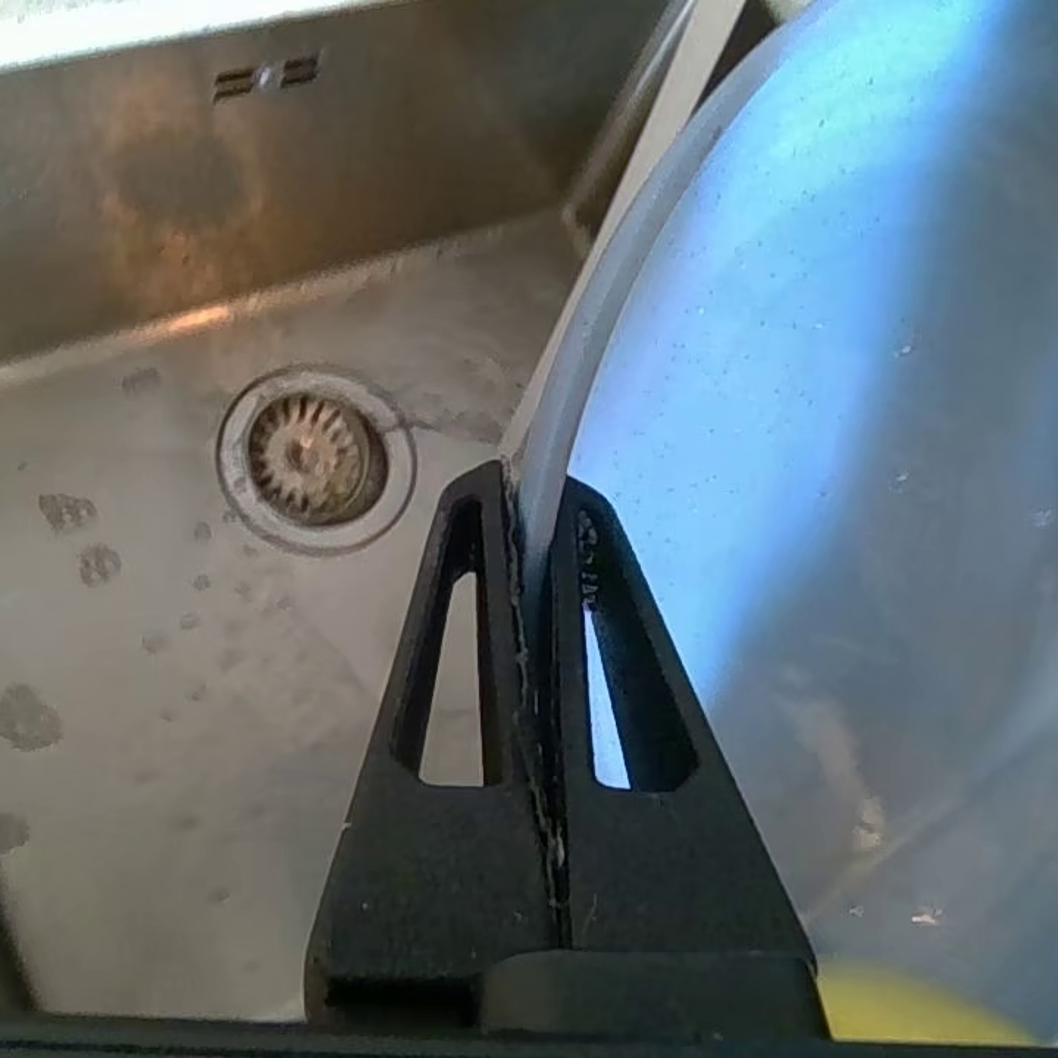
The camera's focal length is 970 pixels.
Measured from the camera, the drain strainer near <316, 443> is five hundred eighty-seven millimetres away.
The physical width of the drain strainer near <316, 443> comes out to one hundred eighteen millimetres.
